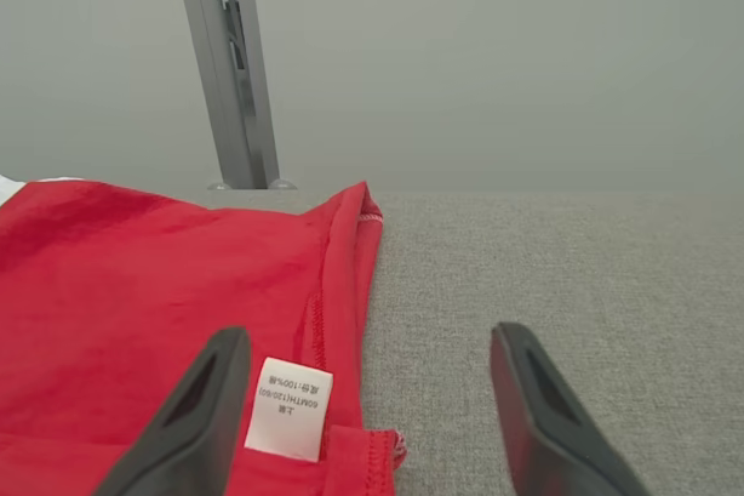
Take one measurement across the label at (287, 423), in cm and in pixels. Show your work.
Actual size ≈ 2.9 cm
Endpoints: (281, 455), (299, 366)
Apparent size = √((299 − 281)² + (455 − 366)²) = 91 px
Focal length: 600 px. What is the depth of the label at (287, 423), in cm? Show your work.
Depth = focal length × actual size ÷ apparent size = 600 × 2.9 ÷ 91 = 19.1 cm
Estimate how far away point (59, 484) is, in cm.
18.8
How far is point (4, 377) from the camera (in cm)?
23.8
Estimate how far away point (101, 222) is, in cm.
33.6
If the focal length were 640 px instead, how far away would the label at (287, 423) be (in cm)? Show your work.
Depth = focal length × actual size ÷ apparent size = 640 × 2.9 ÷ 91 = 20.4 cm
